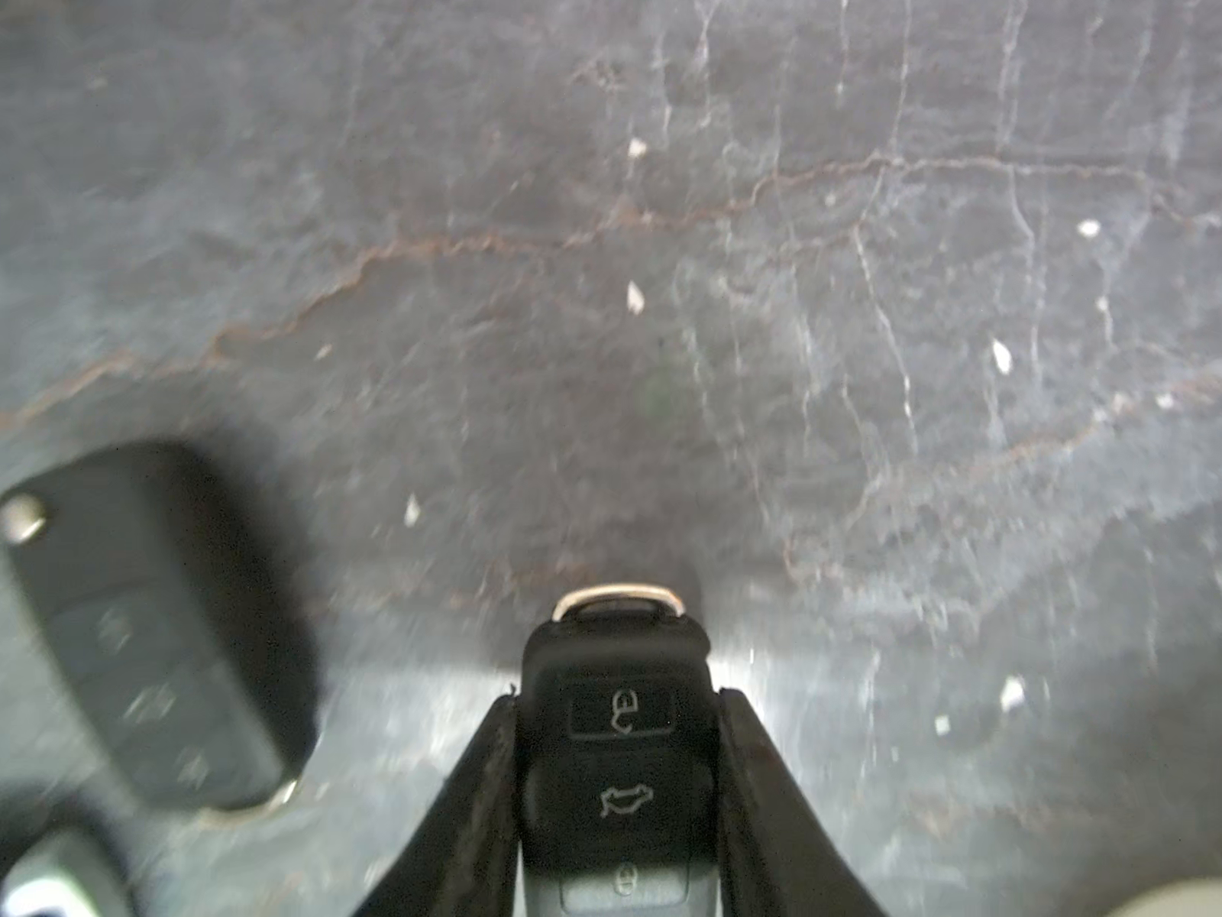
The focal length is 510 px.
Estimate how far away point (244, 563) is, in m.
0.09
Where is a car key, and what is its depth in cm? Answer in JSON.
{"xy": [175, 647], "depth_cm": 8.6}
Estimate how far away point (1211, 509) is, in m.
0.10
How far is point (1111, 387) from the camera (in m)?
0.10
